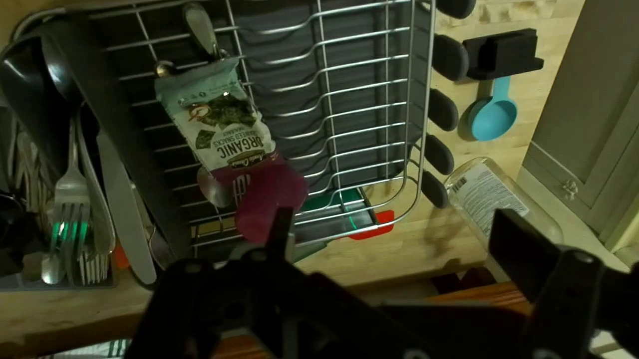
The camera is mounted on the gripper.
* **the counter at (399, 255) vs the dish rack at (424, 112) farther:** The counter
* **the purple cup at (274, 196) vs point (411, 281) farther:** Point (411, 281)
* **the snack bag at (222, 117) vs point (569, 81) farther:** Point (569, 81)
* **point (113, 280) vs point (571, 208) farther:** Point (571, 208)
